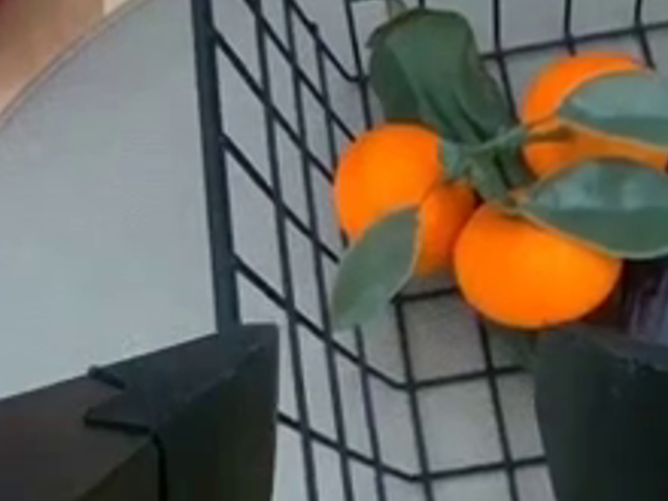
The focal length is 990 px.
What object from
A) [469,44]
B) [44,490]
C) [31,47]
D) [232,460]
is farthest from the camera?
[31,47]

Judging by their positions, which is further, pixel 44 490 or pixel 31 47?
pixel 31 47

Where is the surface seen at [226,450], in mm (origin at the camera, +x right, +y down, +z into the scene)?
(-9, 17, 84)

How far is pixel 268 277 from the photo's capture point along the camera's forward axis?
0.348 metres

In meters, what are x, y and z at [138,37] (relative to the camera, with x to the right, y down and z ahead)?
(-0.081, -0.087, 0.399)

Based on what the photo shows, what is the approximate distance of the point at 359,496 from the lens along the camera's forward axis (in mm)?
316

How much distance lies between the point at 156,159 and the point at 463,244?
5.87 inches

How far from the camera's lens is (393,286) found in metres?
0.259

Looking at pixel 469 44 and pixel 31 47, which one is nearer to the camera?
pixel 469 44

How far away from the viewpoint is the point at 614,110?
0.249m

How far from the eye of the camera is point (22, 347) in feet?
1.153

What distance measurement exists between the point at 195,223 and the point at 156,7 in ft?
0.341

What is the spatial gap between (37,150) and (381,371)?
0.163 meters

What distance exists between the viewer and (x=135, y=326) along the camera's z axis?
34.8cm

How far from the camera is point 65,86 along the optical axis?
0.395 meters

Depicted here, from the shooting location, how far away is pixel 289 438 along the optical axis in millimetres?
321

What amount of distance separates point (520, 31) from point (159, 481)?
33.7cm

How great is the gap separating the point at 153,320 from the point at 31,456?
0.960ft

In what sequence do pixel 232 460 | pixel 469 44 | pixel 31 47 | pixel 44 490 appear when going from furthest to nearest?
pixel 31 47, pixel 469 44, pixel 232 460, pixel 44 490

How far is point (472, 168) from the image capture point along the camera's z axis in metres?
0.270

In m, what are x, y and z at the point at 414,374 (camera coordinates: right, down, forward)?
(0.027, 0.041, 0.331)

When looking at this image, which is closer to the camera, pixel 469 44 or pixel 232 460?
pixel 232 460

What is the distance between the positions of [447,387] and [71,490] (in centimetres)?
28.4
